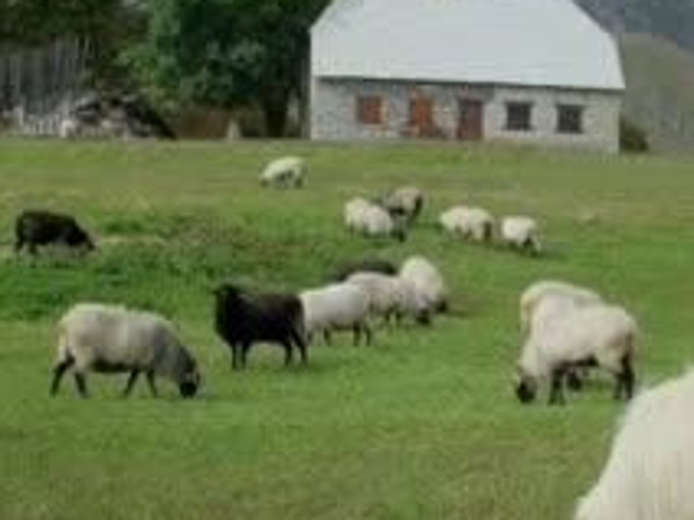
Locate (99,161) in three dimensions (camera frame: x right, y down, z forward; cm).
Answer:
(-799, -320, 5724)

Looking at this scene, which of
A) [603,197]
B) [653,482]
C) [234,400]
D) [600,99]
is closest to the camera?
[653,482]

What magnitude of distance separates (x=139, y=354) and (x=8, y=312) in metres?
8.45

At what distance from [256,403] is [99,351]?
2.49 meters

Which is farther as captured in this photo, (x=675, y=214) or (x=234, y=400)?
(x=675, y=214)

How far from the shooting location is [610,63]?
245 feet

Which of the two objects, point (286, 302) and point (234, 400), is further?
point (286, 302)

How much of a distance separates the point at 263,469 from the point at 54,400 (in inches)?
266

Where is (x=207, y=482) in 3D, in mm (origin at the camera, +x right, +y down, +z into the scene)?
(-1264, 2033, 16199)

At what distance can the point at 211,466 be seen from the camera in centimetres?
1740

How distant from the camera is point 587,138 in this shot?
7369 cm

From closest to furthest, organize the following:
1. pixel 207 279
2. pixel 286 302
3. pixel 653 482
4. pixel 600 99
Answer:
pixel 653 482
pixel 286 302
pixel 207 279
pixel 600 99

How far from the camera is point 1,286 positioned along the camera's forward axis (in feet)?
109

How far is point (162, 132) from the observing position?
3050 inches

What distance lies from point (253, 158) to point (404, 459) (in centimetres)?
4238

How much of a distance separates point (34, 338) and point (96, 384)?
394 cm

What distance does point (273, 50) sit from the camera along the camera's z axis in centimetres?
7917

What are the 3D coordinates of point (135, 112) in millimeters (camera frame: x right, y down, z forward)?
(-9238, -6485, 77254)

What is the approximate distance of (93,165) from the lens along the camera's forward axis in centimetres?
5628

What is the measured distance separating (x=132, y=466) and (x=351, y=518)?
388 cm

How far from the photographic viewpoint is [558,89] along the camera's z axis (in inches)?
2887

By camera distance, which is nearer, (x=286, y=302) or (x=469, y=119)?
(x=286, y=302)

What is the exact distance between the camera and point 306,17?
79.9m
